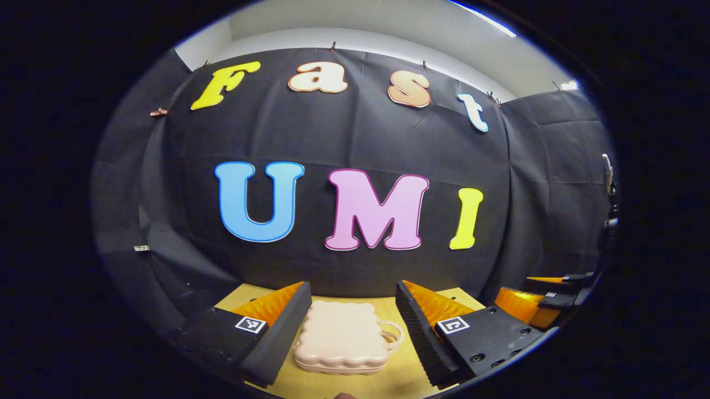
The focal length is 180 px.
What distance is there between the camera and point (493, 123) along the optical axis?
0.691 metres

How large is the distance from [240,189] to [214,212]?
176mm

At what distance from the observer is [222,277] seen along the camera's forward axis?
1.915 ft

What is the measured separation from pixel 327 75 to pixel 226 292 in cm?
121.7

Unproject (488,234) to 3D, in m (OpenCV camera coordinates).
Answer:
(0.681, 0.188, 0.745)

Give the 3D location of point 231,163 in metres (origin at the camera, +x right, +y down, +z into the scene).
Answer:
(-0.476, -0.166, 0.530)

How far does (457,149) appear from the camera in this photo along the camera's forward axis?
66.8cm

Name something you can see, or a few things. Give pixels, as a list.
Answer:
- desk (399, 377)
- suitcase (341, 337)

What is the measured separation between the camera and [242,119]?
518 millimetres

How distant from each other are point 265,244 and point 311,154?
0.416 metres

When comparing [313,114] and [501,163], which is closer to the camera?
[313,114]

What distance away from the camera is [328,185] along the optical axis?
60.8 cm

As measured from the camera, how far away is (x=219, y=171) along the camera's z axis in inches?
20.62

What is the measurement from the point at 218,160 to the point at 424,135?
0.830 meters

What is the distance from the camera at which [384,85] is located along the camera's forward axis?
23.31 inches

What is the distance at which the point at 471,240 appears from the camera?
0.730 meters
